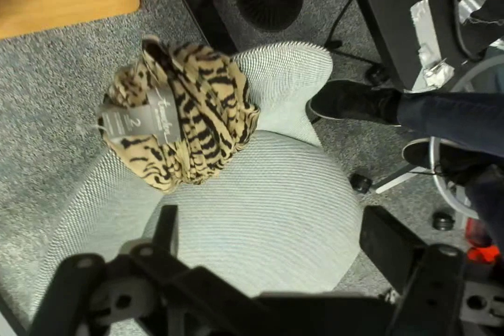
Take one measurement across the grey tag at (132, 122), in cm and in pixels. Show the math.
True size: about 5.3 cm
Opposite edges: (104, 129), (176, 112)
Size in pixels = sqrt((176 - 104)^2 + (129 - 112)^2) = 74 px
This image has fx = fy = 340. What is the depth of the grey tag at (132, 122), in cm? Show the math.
Distance from the camera = focal length * true size / size in pixels = 340 * 5.3 / 74 = 24.4 cm
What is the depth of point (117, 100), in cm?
24.7
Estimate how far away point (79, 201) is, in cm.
25.8
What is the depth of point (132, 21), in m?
1.007
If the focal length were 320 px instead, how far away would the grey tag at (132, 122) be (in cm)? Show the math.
Distance from the camera = focal length * true size / size in pixels = 320 * 5.3 / 74 = 22.9 cm
